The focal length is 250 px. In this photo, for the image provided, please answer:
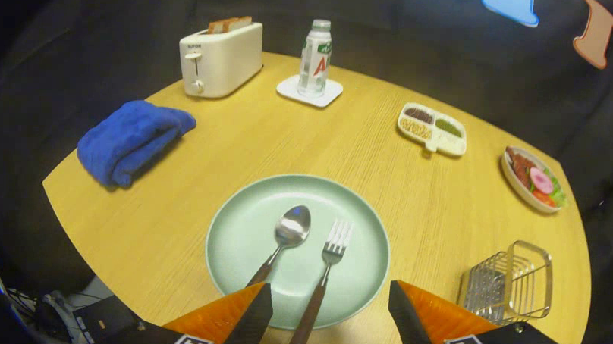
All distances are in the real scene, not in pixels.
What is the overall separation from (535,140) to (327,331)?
737mm

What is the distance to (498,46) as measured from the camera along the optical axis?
1.222 ft

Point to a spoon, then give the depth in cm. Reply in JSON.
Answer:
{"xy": [287, 234], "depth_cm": 27.1}

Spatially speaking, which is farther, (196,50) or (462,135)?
(462,135)

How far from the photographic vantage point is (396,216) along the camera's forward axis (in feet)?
1.043

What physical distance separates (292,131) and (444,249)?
0.327 metres

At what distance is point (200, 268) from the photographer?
9.69 inches

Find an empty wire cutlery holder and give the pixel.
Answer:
[509, 282]

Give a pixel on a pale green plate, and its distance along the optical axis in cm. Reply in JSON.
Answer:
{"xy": [247, 210], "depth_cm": 29.3}

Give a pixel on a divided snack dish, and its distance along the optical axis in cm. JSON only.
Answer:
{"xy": [432, 129], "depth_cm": 45.6}

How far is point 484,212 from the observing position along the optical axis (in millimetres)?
323

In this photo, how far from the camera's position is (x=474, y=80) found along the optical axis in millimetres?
478

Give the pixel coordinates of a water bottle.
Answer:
(315, 58)

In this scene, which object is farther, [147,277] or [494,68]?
[494,68]

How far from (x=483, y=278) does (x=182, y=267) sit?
35.7 cm

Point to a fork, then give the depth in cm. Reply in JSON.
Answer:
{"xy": [323, 282], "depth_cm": 23.3}

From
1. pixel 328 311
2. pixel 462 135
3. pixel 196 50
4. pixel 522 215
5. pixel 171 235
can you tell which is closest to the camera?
pixel 328 311

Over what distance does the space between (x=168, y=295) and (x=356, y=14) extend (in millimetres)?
736

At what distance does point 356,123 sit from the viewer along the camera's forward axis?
18.26 inches

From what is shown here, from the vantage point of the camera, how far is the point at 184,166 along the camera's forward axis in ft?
1.185

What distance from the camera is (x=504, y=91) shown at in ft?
1.454

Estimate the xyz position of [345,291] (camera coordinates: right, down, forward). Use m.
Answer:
(0.038, 0.142, 0.229)

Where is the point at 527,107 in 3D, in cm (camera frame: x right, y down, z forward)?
(55.2, -21.0, 42.7)
